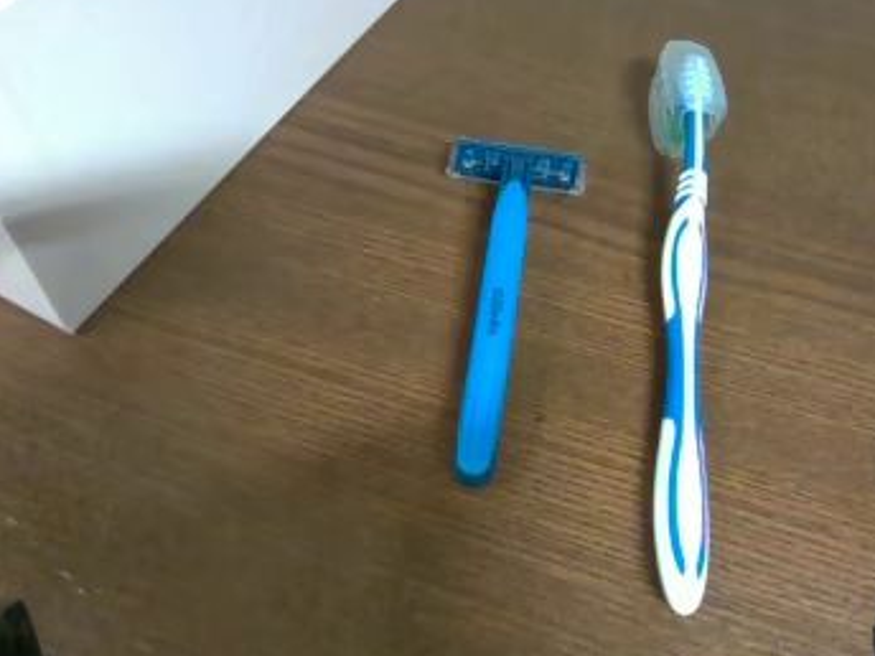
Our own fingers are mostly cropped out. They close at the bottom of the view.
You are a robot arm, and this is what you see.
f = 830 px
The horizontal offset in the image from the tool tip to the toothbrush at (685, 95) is 8 cm right.
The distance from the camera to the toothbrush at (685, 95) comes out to 26 cm.
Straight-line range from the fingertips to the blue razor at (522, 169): 19 cm.
